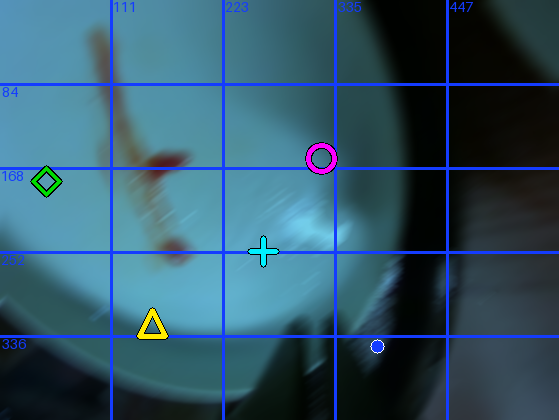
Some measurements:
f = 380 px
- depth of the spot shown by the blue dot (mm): 140
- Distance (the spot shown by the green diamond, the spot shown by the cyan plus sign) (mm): 94
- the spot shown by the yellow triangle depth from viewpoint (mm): 170
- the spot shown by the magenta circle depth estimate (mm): 122
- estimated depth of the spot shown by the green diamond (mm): 158
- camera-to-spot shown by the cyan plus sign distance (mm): 140
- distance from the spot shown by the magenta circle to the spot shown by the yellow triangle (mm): 107
